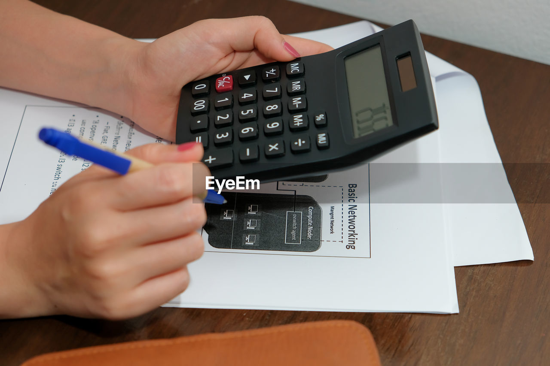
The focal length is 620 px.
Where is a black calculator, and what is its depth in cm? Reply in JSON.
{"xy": [312, 108], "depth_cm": 39.0}
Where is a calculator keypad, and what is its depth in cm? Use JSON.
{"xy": [255, 116], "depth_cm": 39.6}
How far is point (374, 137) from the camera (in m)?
0.357
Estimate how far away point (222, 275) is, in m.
0.385
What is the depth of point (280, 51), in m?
0.410
